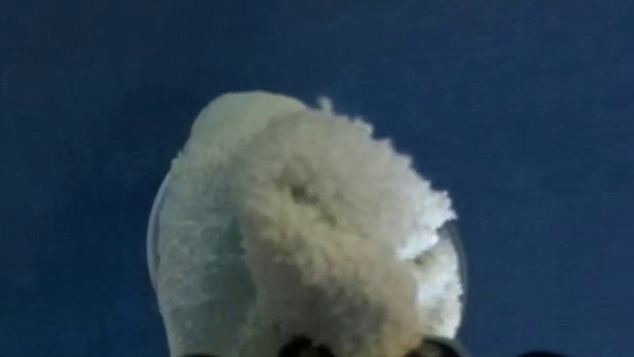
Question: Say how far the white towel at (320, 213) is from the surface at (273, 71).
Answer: About 145 millimetres.

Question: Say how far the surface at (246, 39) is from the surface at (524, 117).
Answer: About 117 millimetres.

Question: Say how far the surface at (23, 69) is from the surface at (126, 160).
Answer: About 51 millimetres.

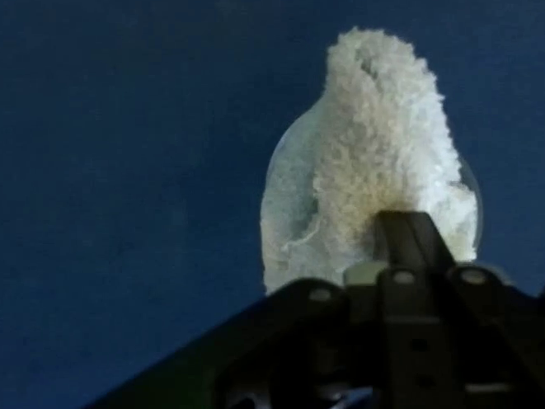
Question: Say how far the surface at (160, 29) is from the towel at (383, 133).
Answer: About 175 millimetres.

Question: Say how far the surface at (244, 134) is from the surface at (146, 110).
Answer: About 53 millimetres.

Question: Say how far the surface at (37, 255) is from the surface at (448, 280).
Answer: About 270 millimetres.

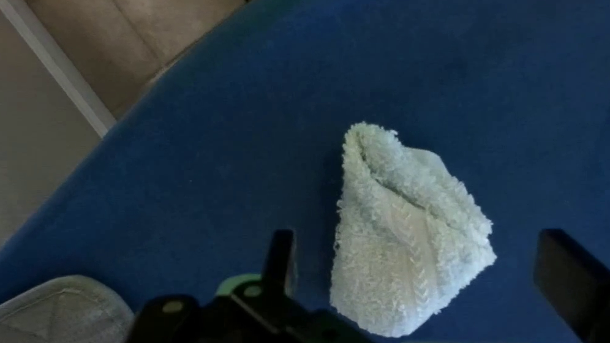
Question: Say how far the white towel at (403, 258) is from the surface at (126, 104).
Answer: About 1189 millimetres.

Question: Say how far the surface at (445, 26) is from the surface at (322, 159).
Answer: About 98 millimetres.

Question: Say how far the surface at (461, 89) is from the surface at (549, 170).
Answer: About 69 millimetres.

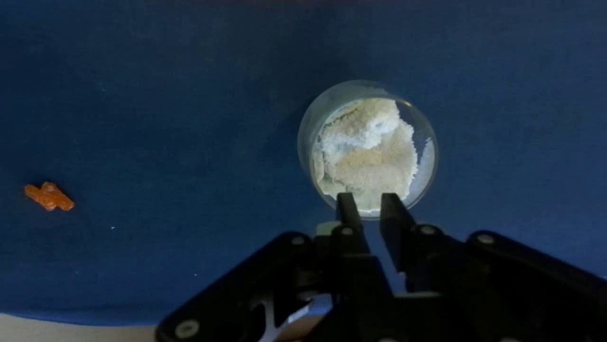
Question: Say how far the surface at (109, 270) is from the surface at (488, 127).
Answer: About 375 millimetres.

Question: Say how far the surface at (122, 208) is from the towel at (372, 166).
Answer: About 245 millimetres.

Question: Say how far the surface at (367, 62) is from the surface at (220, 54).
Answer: About 119 millimetres.

